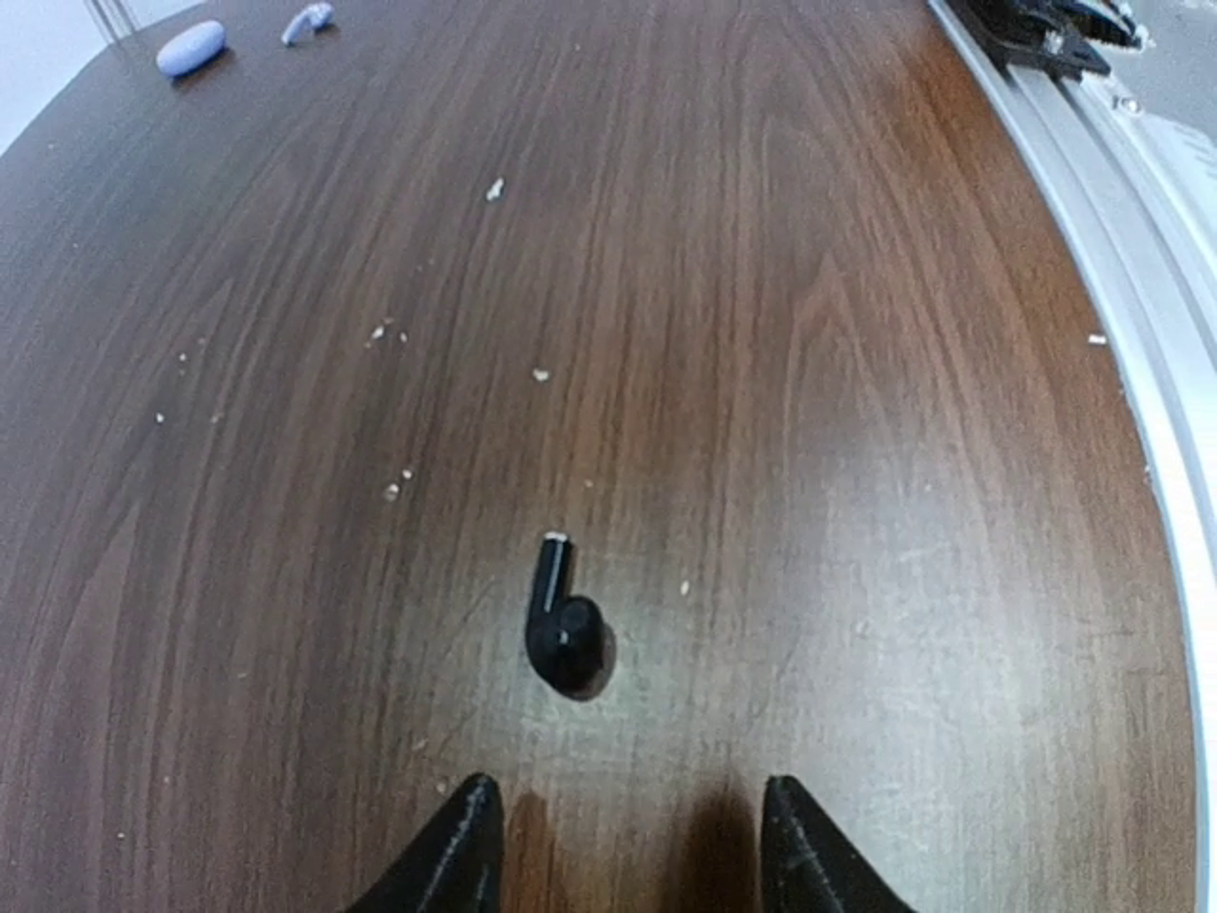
The real-world length of the black earbud seen at 567,638 comes to approximately 1.1 inches.
